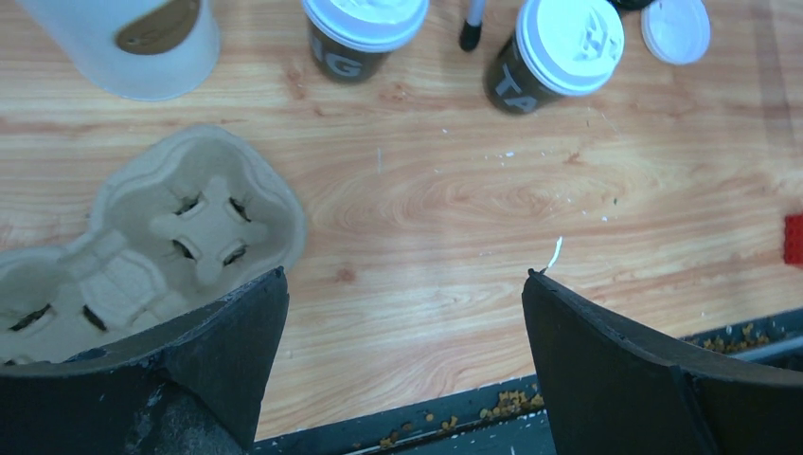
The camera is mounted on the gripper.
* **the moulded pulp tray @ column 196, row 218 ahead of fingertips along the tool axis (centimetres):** 9.9
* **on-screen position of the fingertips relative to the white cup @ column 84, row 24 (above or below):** below
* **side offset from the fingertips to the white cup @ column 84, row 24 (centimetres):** left by 17.5
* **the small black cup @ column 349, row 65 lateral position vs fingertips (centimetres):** left by 4.5
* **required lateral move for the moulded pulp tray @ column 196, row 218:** left
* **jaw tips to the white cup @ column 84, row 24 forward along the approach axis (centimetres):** 14.4
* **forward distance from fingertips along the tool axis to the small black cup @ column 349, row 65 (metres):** 0.215
